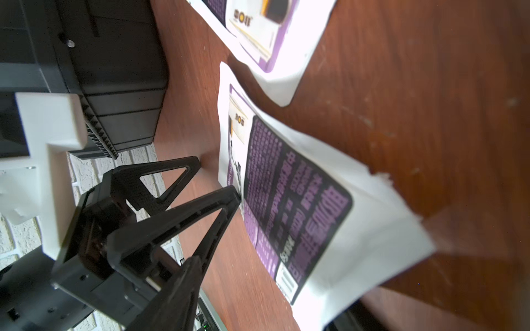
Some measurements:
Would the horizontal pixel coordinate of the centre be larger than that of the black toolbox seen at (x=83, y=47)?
yes
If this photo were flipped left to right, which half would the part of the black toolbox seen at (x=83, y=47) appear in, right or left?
right
